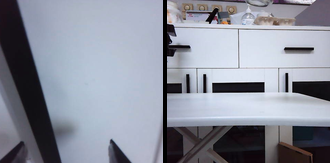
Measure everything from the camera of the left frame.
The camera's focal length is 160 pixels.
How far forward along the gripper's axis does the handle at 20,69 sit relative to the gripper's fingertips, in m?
0.026 meters
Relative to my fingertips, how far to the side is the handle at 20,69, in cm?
3.0 centimeters left
